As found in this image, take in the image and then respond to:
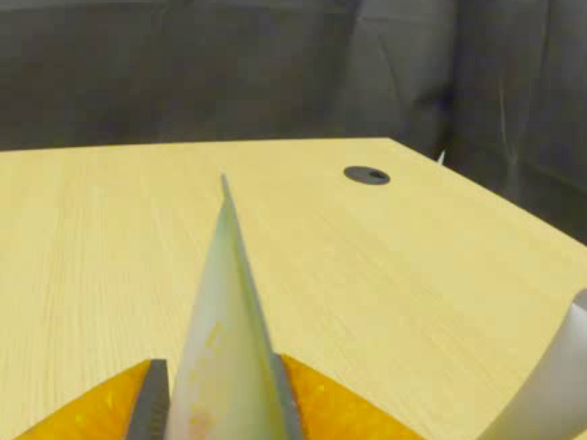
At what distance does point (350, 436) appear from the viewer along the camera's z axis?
10.2cm

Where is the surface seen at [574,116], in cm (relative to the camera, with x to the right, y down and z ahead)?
(50.3, -18.4, 62.1)

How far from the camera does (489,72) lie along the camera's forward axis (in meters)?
0.780

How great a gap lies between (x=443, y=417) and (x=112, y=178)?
0.416 metres

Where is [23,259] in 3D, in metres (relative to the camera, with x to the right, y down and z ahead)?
(-0.202, 0.039, 0.281)

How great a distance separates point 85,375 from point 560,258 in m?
0.427

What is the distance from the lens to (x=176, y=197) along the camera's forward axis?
1.386ft

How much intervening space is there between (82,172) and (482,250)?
1.450ft

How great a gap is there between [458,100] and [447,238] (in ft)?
1.997

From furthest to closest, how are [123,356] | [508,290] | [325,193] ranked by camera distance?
[325,193], [508,290], [123,356]

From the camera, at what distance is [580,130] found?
0.611 metres

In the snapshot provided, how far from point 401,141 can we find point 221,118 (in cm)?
41.4

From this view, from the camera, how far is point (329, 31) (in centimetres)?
76.6

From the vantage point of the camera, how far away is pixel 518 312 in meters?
0.295

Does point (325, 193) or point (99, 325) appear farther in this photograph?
point (325, 193)

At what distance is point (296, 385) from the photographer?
5.15 inches

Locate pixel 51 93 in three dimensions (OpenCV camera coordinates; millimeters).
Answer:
(-409, -244, 626)

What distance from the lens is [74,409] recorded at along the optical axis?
104 mm

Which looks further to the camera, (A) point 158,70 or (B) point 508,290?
(A) point 158,70

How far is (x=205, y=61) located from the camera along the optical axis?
0.707m

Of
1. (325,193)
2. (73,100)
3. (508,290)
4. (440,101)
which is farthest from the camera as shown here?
(440,101)

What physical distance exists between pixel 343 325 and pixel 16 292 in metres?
0.219

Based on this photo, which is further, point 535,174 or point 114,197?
point 535,174
